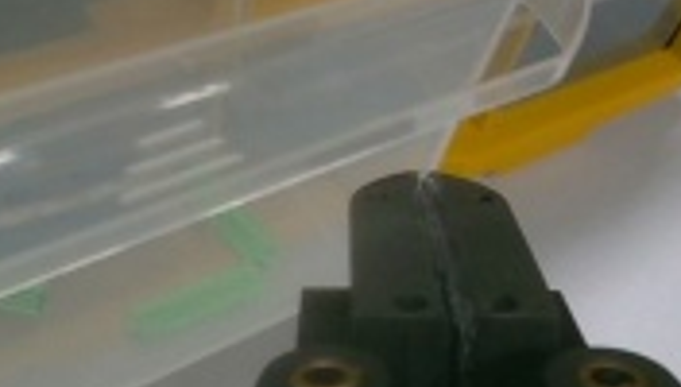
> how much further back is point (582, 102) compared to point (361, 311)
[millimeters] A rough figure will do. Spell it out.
two hundred seventy-two millimetres
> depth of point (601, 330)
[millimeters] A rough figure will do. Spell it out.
three hundred thirteen millimetres
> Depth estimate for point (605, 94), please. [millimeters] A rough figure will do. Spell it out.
three hundred sixty millimetres
